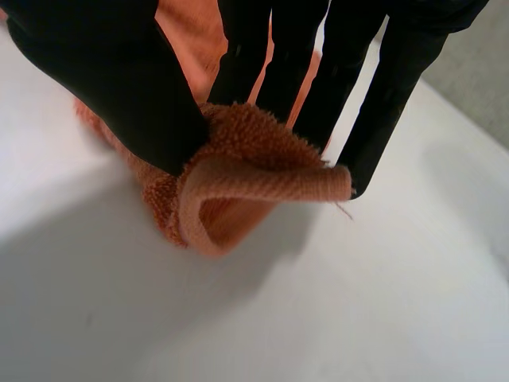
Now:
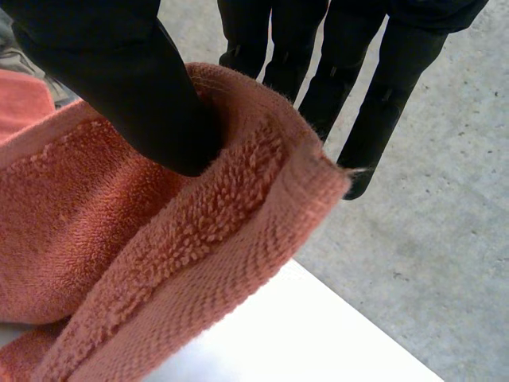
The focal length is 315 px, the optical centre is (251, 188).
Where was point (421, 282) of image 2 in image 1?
out of view
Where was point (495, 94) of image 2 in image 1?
out of view
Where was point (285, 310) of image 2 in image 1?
[417, 109]
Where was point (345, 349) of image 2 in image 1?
[479, 154]
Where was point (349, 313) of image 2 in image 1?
[477, 130]
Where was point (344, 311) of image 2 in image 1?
[472, 127]
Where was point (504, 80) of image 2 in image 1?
out of view
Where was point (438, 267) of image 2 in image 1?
out of view
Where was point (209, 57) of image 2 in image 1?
out of view
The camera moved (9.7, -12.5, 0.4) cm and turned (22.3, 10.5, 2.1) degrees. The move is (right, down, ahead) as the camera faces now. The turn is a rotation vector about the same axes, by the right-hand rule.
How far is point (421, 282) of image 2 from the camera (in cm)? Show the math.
Match in image 1: out of view, so can't triangulate
Depth ≈ 56.9 cm
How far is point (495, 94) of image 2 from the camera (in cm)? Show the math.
Match in image 1: out of view, so can't triangulate
Depth ≈ 49.8 cm
